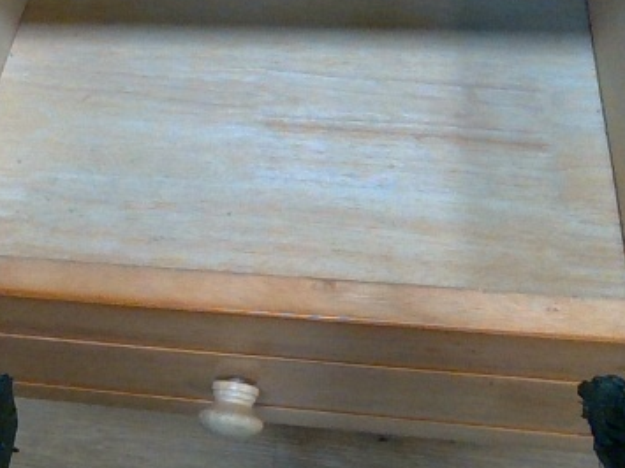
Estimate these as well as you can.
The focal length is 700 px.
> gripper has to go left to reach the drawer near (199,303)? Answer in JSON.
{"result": true}
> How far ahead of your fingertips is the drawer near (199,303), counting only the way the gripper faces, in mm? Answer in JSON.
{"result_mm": 97}
